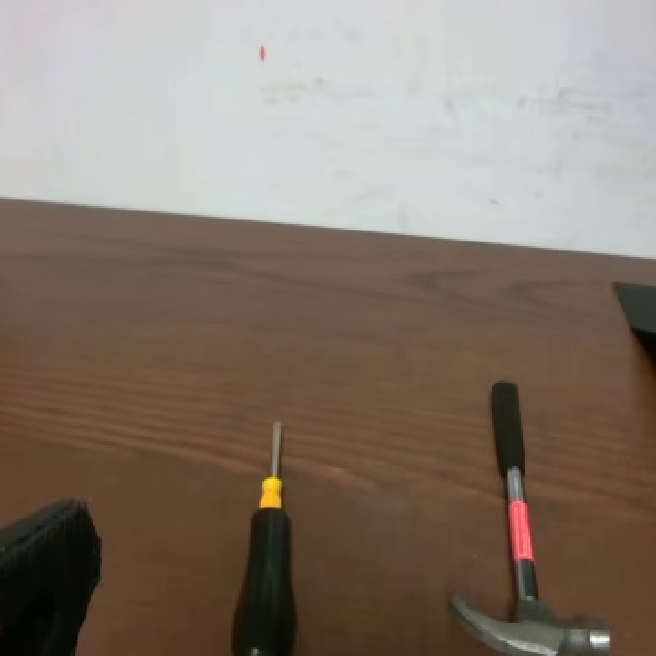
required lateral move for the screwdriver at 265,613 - left
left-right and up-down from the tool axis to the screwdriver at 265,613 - left by 5.0 centimetres; down by 13.8 centimetres
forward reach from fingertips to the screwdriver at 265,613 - 9.5 centimetres
